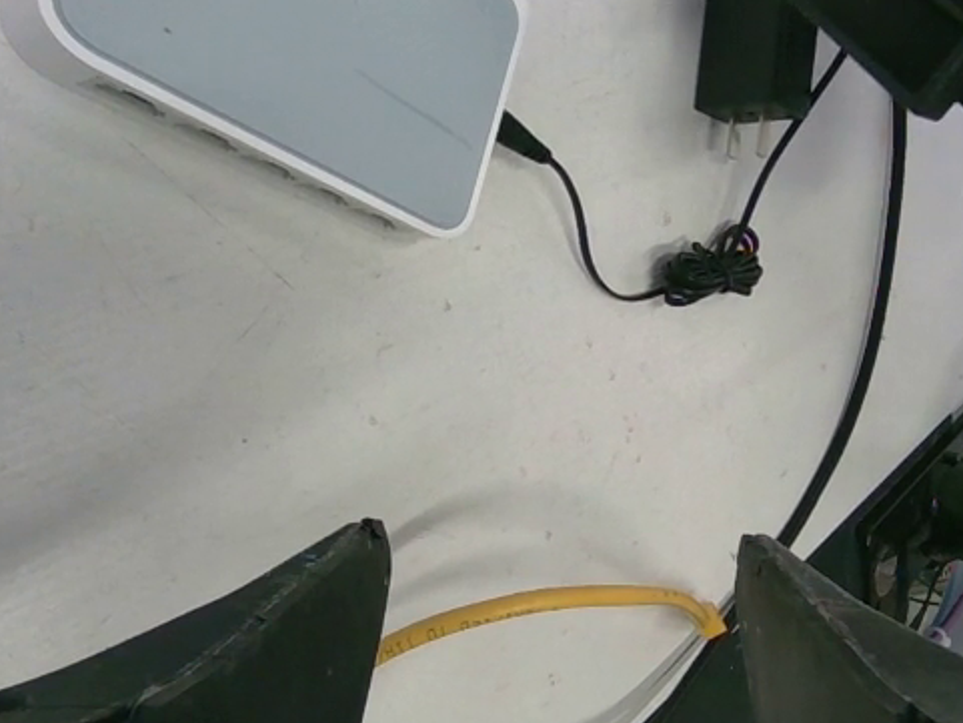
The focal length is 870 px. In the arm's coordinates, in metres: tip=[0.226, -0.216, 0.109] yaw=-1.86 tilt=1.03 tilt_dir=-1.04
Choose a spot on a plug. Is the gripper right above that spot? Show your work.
Plug: pixel (759, 35)
Going straight down, the gripper lands at: (263, 458)
Error right in the picture ≈ 0.175 m
Error up in the picture ≈ 0.126 m
Picture right, in the arm's axes = (cos(yaw), sin(yaw)) = (cos(-1.86), sin(-1.86)) = (-0.285, -0.958)
Picture up, in the arm's axes = (-sin(yaw), cos(yaw)) = (0.958, -0.285)
Move = error right × picture right + error up × picture up = 0.175 × (-0.285, -0.958) + 0.126 × (0.958, -0.285) = (0.071, -0.204) m
New position = tip + move = (0.226, -0.216) + (0.071, -0.204) = (0.297, -0.420) m
Length of the move = √(0.071² + (-0.204)²) = 0.216 m
Lined up (within 0.02 m)? 0.216 ≥ 0.02, so no
